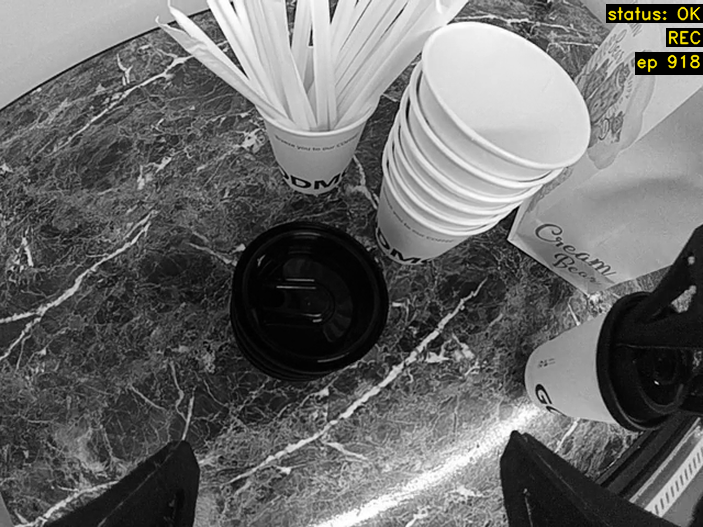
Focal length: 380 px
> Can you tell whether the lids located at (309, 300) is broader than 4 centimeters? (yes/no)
Yes.
